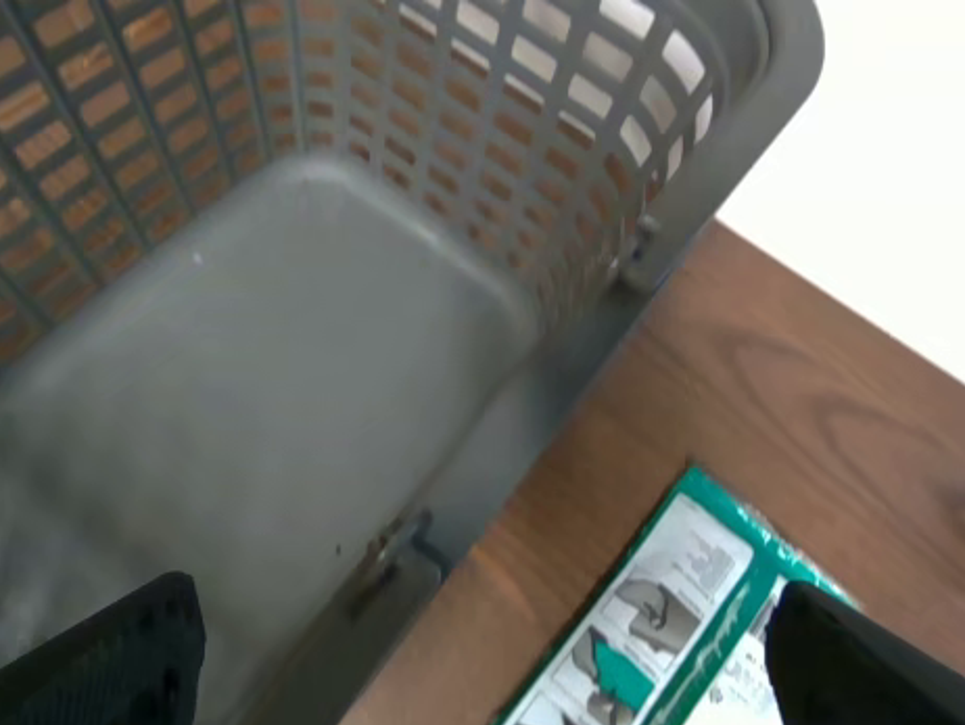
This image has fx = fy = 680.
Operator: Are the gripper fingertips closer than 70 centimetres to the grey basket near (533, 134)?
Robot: Yes.
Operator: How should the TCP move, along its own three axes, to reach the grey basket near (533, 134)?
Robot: Right 2.3 centimetres, then up 2.8 centimetres, then forward 32.0 centimetres.
